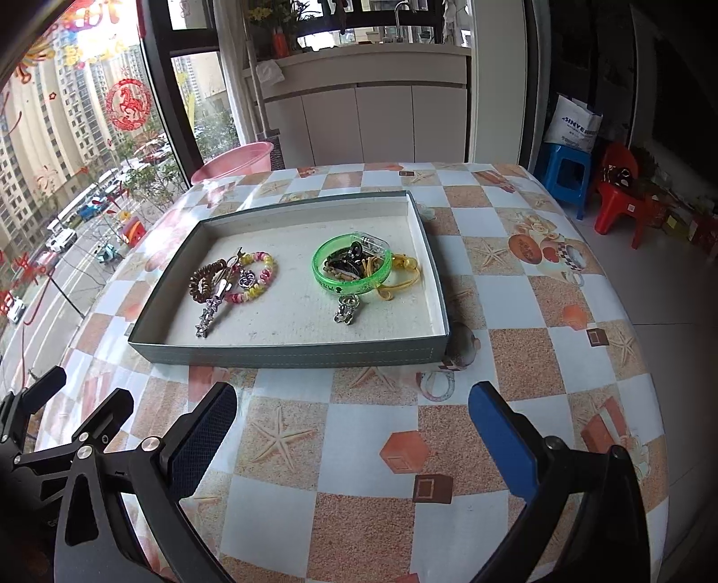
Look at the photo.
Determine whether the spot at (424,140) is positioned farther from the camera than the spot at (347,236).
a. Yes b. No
a
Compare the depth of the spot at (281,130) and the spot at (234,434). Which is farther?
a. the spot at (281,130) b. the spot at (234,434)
a
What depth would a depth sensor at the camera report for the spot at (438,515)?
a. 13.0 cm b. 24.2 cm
a
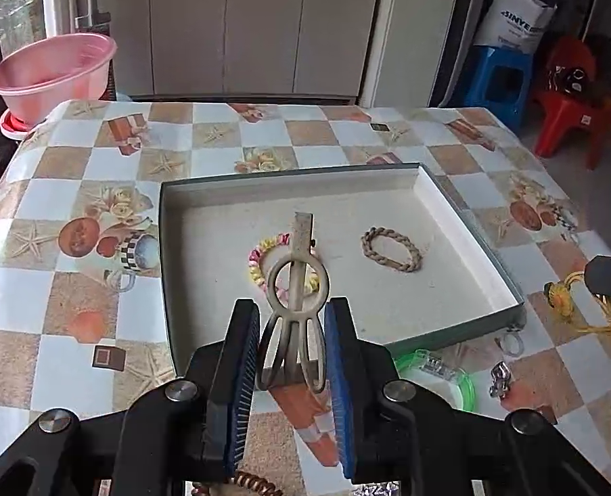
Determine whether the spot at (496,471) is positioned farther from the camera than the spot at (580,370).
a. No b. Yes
a
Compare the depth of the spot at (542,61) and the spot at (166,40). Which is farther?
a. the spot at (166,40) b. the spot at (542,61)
b
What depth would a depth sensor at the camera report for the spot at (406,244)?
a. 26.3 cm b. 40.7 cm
b
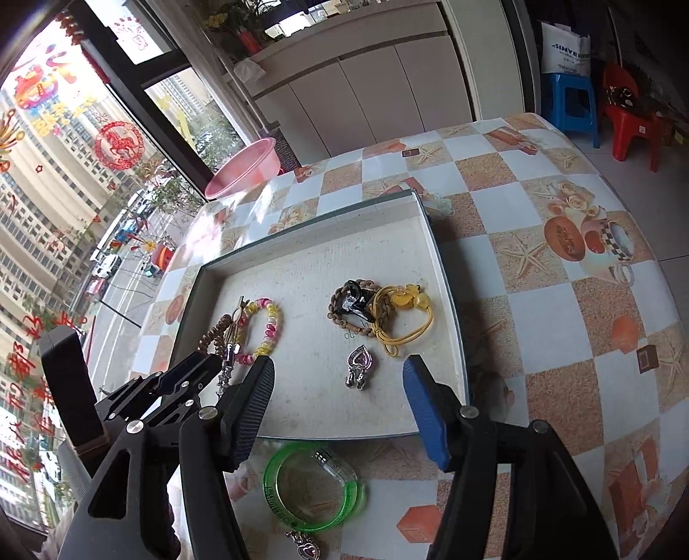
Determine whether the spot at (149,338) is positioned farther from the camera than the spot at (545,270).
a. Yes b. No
a
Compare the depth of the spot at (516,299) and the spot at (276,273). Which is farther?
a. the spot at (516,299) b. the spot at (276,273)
b
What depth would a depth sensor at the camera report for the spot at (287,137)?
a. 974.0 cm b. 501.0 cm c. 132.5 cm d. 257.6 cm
c
